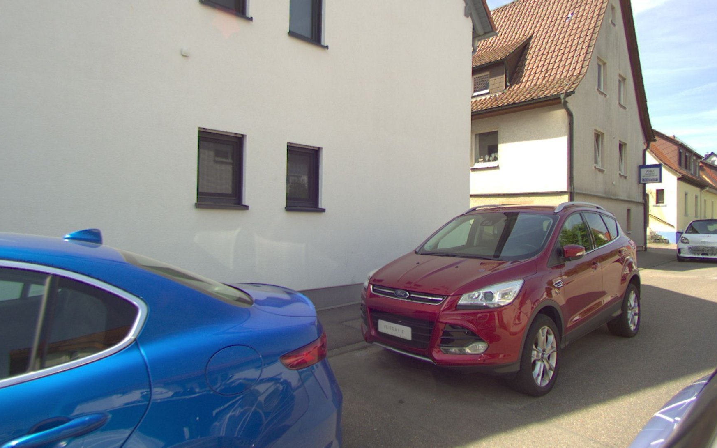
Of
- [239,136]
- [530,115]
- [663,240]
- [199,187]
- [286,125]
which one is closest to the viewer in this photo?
[199,187]

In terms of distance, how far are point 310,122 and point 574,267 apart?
4116mm

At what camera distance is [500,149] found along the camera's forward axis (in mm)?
14689

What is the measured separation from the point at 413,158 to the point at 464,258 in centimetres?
425

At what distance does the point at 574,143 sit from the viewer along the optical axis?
43.1 feet

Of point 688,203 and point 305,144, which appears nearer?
point 305,144

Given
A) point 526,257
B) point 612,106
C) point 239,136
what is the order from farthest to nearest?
point 612,106 > point 239,136 > point 526,257

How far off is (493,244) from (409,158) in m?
2.81

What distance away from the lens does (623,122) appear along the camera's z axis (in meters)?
16.8

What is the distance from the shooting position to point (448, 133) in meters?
8.82

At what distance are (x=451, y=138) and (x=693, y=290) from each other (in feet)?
19.4

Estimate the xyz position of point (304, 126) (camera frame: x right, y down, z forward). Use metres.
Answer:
(-0.84, -1.45, 6.23)

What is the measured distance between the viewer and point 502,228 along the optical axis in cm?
557

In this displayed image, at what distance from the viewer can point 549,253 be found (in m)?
3.96

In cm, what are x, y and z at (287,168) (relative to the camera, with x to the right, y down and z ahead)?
(-110, -82, 620)

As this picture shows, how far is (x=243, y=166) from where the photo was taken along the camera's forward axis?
18.4ft

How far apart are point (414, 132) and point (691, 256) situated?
1371 centimetres

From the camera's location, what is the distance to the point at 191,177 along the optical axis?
506 centimetres

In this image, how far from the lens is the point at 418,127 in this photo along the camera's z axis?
26.6ft

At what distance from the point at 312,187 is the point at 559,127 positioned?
1010cm

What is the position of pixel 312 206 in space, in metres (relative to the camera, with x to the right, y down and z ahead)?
(-0.74, -0.27, 6.54)

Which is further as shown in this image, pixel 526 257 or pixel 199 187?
pixel 199 187

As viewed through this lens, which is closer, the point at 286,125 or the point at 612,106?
the point at 286,125
